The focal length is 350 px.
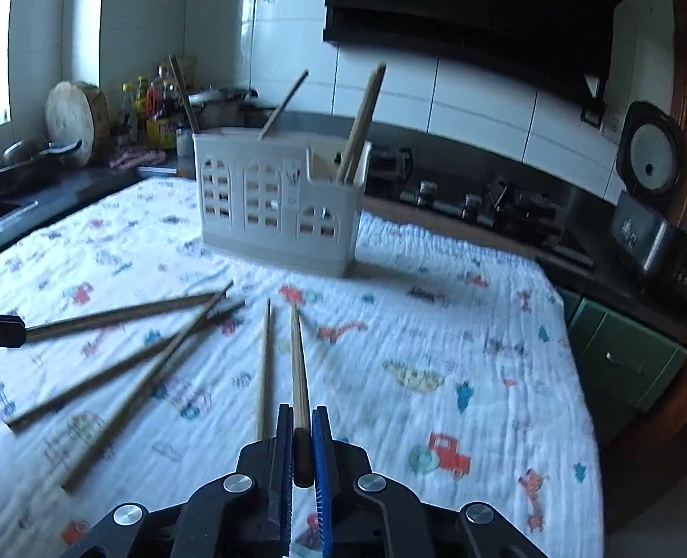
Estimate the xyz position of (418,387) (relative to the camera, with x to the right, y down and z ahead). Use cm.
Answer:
(6.1, 8.3, 26.4)

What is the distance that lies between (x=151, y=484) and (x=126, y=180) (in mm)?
897

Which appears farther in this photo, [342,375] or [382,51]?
[382,51]

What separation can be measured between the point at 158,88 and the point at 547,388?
3.958 ft

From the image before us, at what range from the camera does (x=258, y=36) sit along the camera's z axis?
41.43 inches

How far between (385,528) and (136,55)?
4.674ft

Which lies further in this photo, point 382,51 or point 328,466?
point 382,51

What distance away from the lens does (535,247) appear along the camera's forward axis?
681mm

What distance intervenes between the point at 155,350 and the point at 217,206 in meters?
0.20

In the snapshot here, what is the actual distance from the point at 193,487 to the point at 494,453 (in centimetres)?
20.6

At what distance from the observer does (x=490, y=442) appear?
225 millimetres

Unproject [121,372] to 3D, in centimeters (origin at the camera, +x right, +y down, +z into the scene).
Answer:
(-17.2, 6.9, 22.7)

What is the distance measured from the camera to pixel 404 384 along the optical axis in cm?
26.5

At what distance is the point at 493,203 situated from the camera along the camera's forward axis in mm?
863

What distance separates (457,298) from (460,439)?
0.20m

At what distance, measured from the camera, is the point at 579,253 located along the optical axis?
28.22 inches

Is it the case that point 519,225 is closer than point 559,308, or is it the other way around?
point 559,308

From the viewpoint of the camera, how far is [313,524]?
0.16 meters

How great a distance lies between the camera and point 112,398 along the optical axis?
204 mm

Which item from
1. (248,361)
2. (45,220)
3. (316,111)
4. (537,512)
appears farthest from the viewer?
(316,111)

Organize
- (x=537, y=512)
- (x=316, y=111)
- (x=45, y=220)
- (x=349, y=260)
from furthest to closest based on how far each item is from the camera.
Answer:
(x=316, y=111)
(x=45, y=220)
(x=349, y=260)
(x=537, y=512)

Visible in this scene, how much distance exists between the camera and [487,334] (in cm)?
34.6

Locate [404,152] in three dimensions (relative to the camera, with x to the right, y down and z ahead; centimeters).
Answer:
(18.0, -36.3, 95.3)
